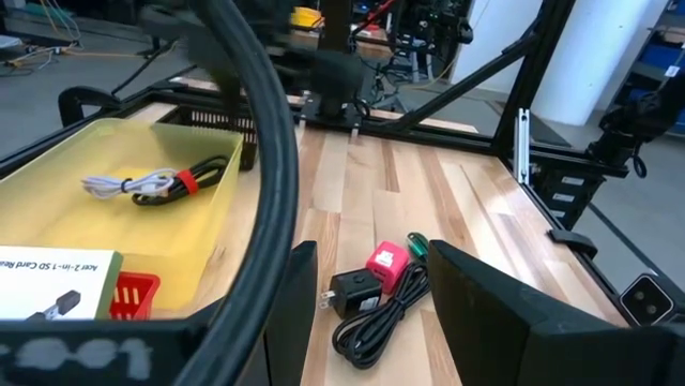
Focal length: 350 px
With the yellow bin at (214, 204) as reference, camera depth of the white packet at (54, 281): closer.
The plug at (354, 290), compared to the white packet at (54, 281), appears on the right side in the image.
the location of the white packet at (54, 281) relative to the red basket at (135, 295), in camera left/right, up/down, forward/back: 4 centimetres to the left, 2 centimetres up and 2 centimetres back
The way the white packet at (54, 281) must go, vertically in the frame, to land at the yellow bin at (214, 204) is up.
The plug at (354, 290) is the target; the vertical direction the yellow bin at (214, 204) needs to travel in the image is down.
